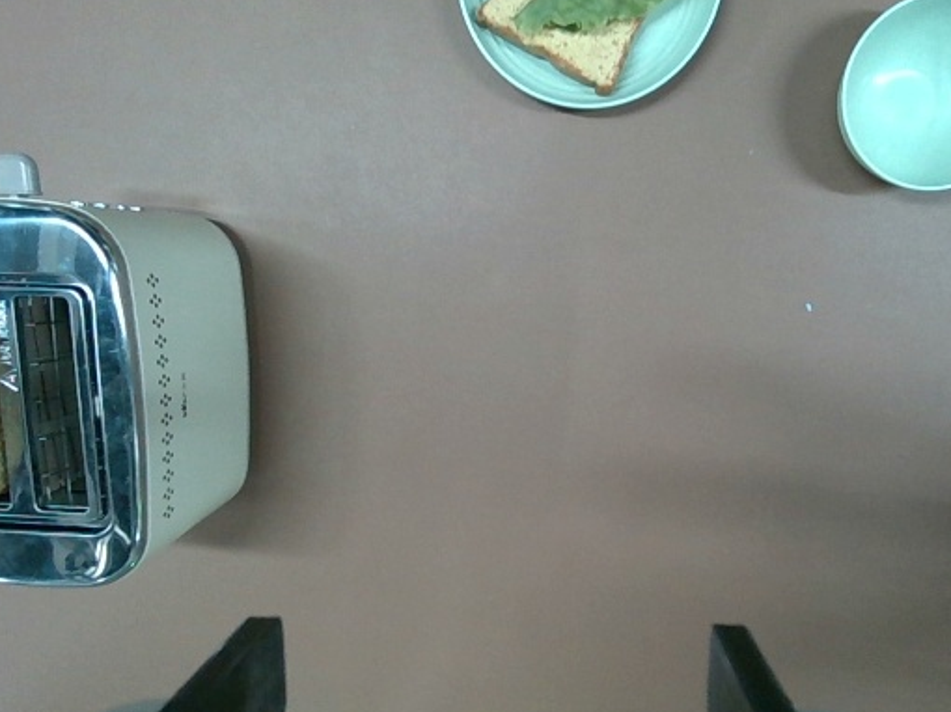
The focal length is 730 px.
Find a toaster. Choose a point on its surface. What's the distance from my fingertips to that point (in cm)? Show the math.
Where the fingertips would meet: at (497, 663), depth ≈ 16.4 cm
Toaster: at (109, 306), depth ≈ 43.6 cm
Forward = object depth - fingertip depth = 43.6 - 16.4 = 27.2 cm
Right of the fingertips ≈ -25.3 cm
Down from the fingertips ≈ -11.3 cm
Straight-line distance = √(forward² + right² + down²) = √(27.2² + (-25.3)² + (-11.3)²) = 38.8 cm
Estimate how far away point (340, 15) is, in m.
0.562
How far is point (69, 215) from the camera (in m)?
0.430
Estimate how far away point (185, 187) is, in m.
0.592
